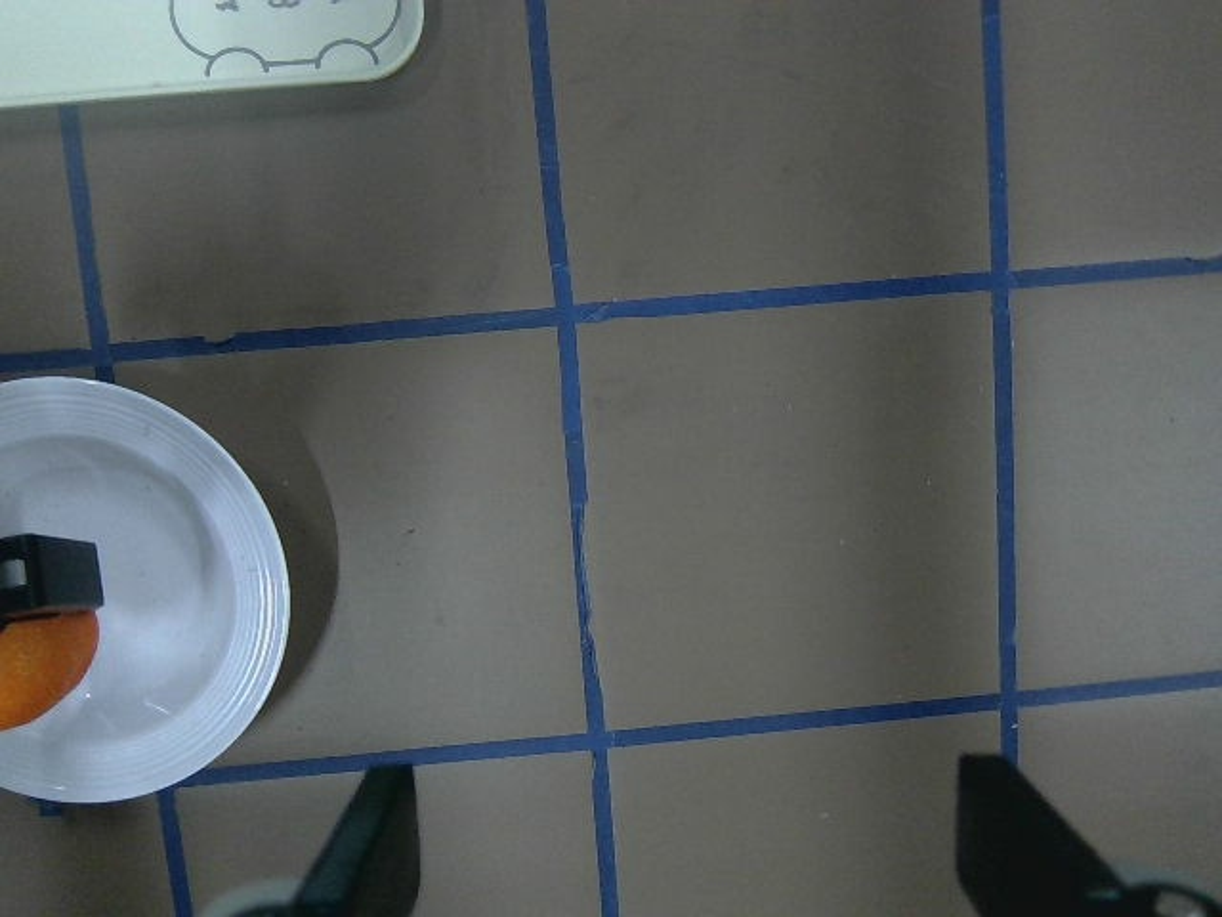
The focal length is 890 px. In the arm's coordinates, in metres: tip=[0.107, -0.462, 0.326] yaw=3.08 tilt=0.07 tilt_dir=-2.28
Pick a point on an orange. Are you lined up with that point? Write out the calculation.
Orange: at (48, 650)
Spot straight below the gripper: (615, 528)
Offset right in the image ≈ -0.262 m
Offset up in the image ≈ -0.039 m
Image right, in the arm's axes = (cos(yaw), sin(yaw)) = (cos(3.08), sin(3.08)) = (-0.998, 0.062)
Image up, in the arm's axes = (-sin(yaw), cos(yaw)) = (-0.062, -0.998)
Move = offset right · image right + offset up · image up = -0.262 · (-0.998, 0.062) + (-0.039) · (-0.062, -0.998) = (0.264, 0.023) m
Goal = tip + move = (0.107, -0.462) + (0.264, 0.023) = (0.371, -0.439) m
Distance to move = √(0.264² + 0.023²) = 0.265 m
Lined up (within 0.02 m)? 0.265 ≥ 0.02, so no
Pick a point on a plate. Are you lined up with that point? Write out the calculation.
Plate: at (104, 467)
Spot straight below the gripper: (615, 528)
Offset right in the image ≈ -0.263 m
Offset up in the image ≈ 0.041 m
Image right, in the arm's axes = (cos(yaw), sin(yaw)) = (cos(3.08), sin(3.08)) = (-0.998, 0.062)
Image up, in the arm's axes = (-sin(yaw), cos(yaw)) = (-0.062, -0.998)
Move = offset right · image right + offset up · image up = -0.263 · (-0.998, 0.062) + 0.041 · (-0.062, -0.998) = (0.260, -0.057) m
Goal = tip + move = (0.107, -0.462) + (0.260, -0.057) = (0.367, -0.519) m
Distance to move = √(0.260² + (-0.057)²) = 0.266 m
Lined up (within 0.02 m)? 0.266 ≥ 0.02, so no
